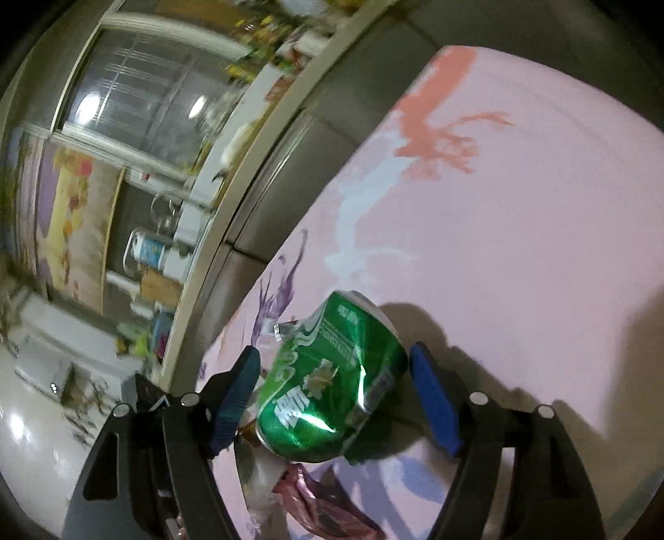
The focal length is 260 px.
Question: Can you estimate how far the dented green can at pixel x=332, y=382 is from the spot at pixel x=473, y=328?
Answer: 7.4cm

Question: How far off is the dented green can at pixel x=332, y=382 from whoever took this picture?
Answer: 10.6cm

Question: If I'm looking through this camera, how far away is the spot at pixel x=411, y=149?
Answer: 20.2cm

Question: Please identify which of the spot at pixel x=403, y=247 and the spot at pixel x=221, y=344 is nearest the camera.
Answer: the spot at pixel x=403, y=247

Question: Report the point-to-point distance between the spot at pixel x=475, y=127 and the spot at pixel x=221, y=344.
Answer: 65.3cm

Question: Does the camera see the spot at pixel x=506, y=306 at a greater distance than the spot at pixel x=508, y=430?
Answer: yep

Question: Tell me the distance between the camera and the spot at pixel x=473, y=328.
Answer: 11.3cm

